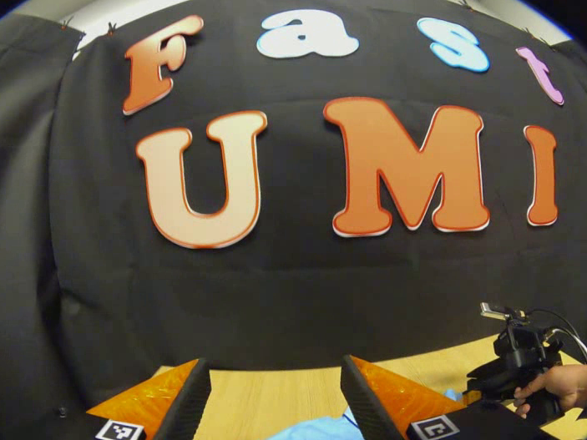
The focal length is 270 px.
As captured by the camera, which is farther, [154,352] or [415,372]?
[154,352]

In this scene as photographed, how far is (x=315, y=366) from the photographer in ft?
1.883

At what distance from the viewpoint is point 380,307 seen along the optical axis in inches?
21.54

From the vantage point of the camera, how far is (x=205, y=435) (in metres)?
0.322

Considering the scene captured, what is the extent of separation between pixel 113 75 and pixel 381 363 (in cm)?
126.6

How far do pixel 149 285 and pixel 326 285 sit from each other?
0.439 meters

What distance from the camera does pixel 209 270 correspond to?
1.864ft

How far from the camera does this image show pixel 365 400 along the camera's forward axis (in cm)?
9.3

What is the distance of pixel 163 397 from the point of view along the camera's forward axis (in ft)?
0.271

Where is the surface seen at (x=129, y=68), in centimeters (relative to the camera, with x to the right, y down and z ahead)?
(-49.9, -58.0, 60.8)

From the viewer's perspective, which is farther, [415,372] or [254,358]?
[254,358]

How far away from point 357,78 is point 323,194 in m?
0.336

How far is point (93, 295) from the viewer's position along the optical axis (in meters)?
0.551

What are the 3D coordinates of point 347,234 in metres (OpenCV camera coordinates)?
(0.112, 0.031, 0.540)

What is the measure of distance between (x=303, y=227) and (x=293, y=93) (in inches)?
13.65

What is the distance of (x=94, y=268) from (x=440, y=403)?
774mm

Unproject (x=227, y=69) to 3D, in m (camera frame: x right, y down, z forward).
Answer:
(-0.154, -0.442, 0.567)

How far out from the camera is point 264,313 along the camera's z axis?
564 millimetres

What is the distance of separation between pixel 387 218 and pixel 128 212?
0.625 metres

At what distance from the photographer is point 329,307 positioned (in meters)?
0.555
